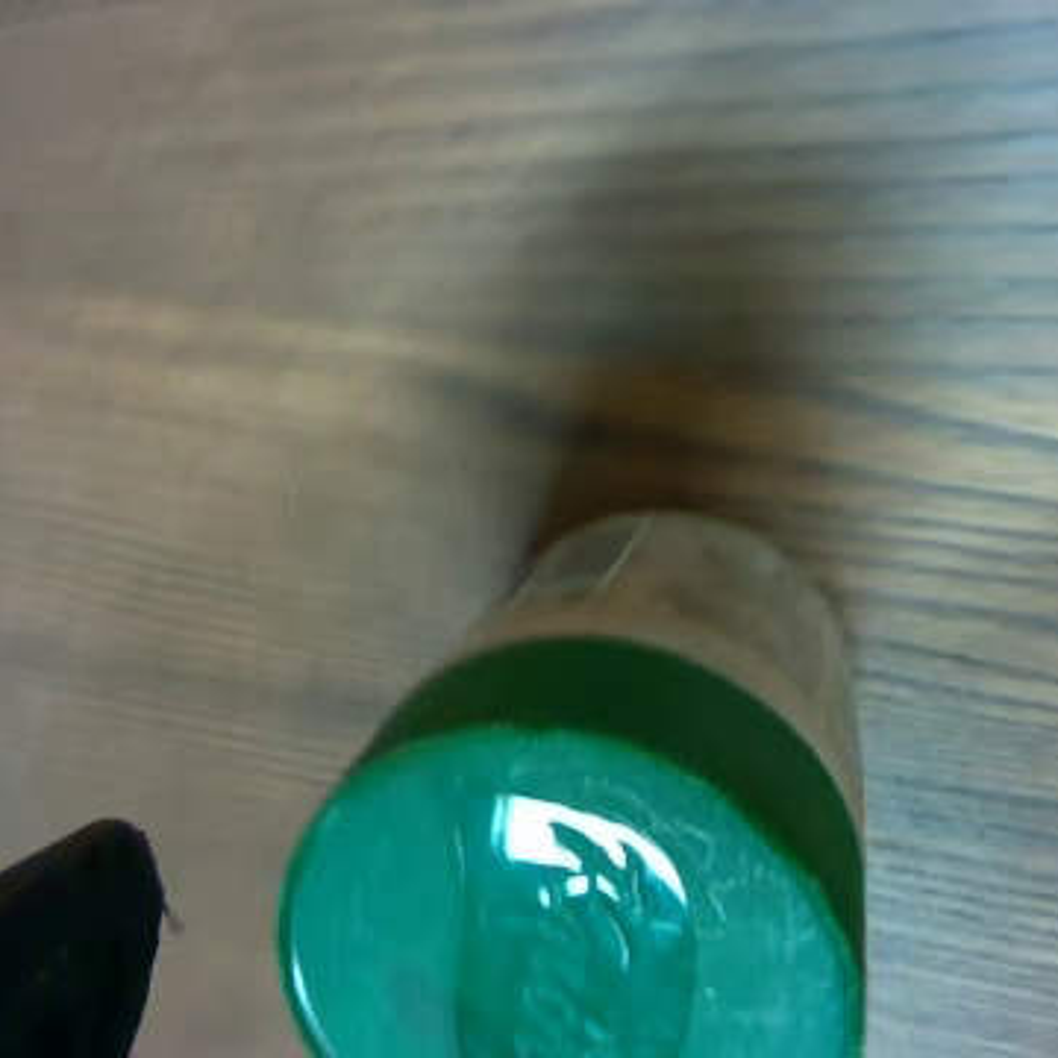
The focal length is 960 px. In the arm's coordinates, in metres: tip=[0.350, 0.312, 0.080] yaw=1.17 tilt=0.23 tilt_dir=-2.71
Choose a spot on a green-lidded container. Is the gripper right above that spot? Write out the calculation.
Green-lidded container: at (577, 871)
Going straight down, the gripper lands at: (621, 874)
Offset right in the picture ≈ -0.004 m
Offset up in the picture ≈ 0.002 m
Picture right, in the arm's axes = (cos(yaw), sin(yaw)) = (cos(1.17), sin(1.17)) = (0.390, 0.921)
Picture up, in the arm's axes = (-sin(yaw), cos(yaw)) = (-0.921, 0.390)
Move = offset right × picture right + offset up × picture up = -0.004 × (0.390, 0.921) + 0.002 × (-0.921, 0.390) = (-0.003, -0.003) m
Target = tip + move = (0.350, 0.312) + (-0.003, -0.003) = (0.347, 0.309) m
Length of the move = √((-0.003)² + (-0.003)²) = 0.004 m
Lined up (within 0.02 m)? 0.004 < 0.02, so yes
